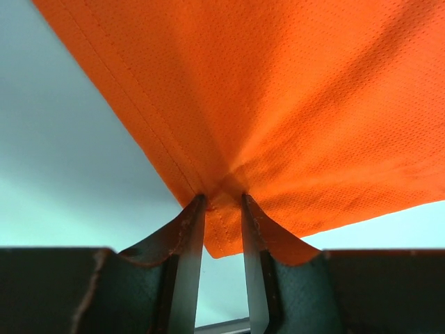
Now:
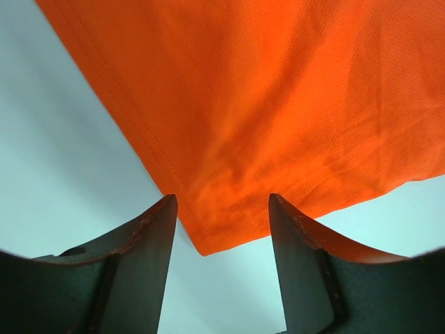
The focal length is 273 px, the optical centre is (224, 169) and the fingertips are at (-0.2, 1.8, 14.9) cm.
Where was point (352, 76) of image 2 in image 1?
out of view
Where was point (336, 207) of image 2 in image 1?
[393, 208]
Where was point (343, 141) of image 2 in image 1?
[432, 136]
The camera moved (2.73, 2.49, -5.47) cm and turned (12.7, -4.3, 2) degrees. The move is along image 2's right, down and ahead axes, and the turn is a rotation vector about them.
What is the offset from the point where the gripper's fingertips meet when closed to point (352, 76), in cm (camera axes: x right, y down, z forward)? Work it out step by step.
Match in image 1: out of view, so can't triangulate
Depth ≈ 15.4 cm
Right of the camera = (x − centre x) × depth / focal length = (352 − 224) × 15.4 / 273 = 7.2 cm
Down from the camera = (y − centre y) × depth / focal length = (76 − 169) × 15.4 / 273 = -5.2 cm
From the fingertips = (right, down, depth) − fingertips = (7.2, -5.2, 15.4) − (-0.2, 1.8, 14.9) = (7.4, -7.0, 0.5) cm
Would closing now pinch that exact spot? no
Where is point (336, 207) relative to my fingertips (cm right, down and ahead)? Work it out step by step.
Match in image 1: (393, 208)
Lens distortion: small
With the camera's turn undone = (393, 208) rotated by (-12.7, 4.3, -2) degrees = (437, 270)
Shift in x = 437 − 336 = 101 px
Pixels from centre = 437 − 224 = 213 px
Depth = (focal length × move right − pixels from centre × move ahead) / shift = (273 × 2.73 − 213 × (-5.47)) / 101 = (745.29 − (-1165.11)) / 101 = 1910.4 / 101 = 18.9 cm
Right of the camera = (x − centre x) × depth / focal length = (336 − 224) × 18.9 / 273 = 7.8 cm
Down from the camera = (y − centre y) × depth / focal length = (207 − 169) × 18.9 / 273 = 2.6 cm
From the fingertips = (right, down, depth) − fingertips = (7.8, 2.6, 18.9) − (-0.2, 1.8, 14.9) = (8.0, 0.8, 4.0) cm
Would closing now pinch that exact spot? no
